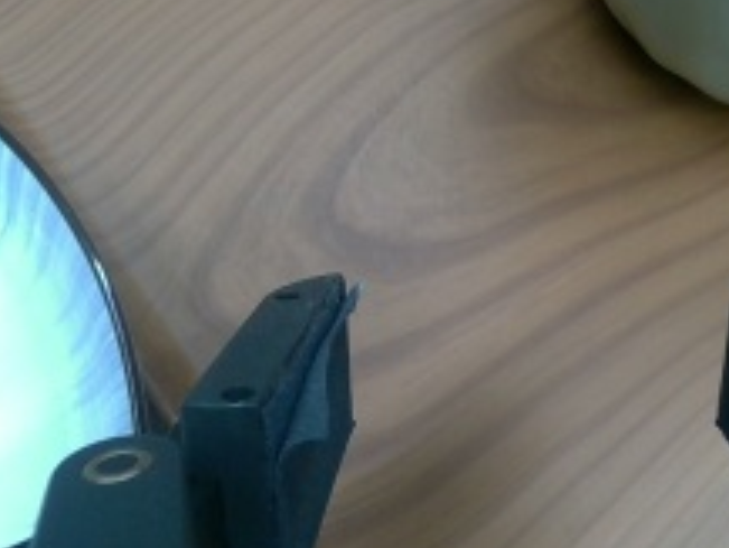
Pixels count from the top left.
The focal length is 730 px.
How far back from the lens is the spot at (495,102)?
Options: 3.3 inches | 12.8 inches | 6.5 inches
6.5 inches
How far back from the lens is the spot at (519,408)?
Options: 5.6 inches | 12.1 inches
5.6 inches
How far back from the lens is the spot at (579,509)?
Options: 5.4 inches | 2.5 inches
5.4 inches
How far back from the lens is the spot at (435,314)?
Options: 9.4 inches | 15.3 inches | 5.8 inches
5.8 inches
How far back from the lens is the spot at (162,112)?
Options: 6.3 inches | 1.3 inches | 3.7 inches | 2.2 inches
6.3 inches
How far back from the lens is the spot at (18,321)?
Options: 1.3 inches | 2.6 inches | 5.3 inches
5.3 inches
